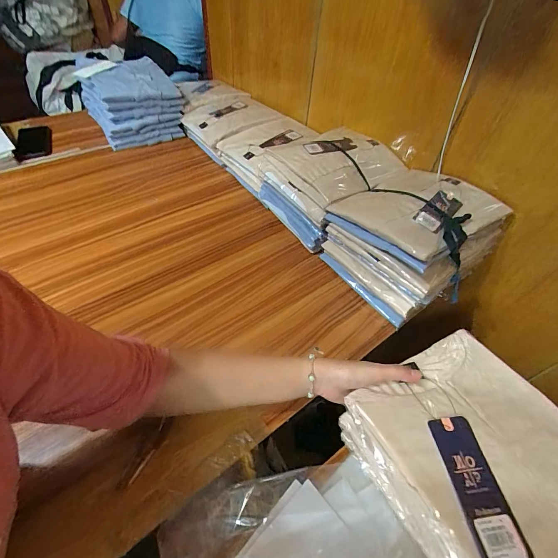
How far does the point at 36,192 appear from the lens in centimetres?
75.0

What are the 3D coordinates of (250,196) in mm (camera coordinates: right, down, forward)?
(-76, -217, 781)

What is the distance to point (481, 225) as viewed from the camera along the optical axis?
0.498 meters

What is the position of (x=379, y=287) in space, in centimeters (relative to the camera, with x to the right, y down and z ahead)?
(17.9, 1.4, 53.0)

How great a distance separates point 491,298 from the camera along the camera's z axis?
2.135ft

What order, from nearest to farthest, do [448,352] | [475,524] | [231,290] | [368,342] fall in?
[475,524] → [448,352] → [368,342] → [231,290]

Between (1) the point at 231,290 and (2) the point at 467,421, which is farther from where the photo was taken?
(1) the point at 231,290

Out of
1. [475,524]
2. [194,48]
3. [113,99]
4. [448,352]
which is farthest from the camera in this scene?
[194,48]

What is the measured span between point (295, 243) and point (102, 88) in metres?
0.665

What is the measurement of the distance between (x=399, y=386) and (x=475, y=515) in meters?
0.131

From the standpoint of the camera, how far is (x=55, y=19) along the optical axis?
60.60 inches

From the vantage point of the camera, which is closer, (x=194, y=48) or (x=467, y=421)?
(x=467, y=421)

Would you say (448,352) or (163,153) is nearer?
(448,352)

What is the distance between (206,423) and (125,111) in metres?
0.831

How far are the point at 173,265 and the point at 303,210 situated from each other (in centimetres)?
29.3

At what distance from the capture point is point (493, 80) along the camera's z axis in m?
0.500

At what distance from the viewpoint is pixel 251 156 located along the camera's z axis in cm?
77.5

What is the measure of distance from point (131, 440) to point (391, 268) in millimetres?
463

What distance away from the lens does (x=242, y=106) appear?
92.2 centimetres

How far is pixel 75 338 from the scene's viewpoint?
0.878 feet

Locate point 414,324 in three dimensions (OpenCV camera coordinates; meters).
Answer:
(0.362, 0.121, 0.796)

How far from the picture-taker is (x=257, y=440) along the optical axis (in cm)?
41.1

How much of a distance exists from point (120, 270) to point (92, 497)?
1.261 ft
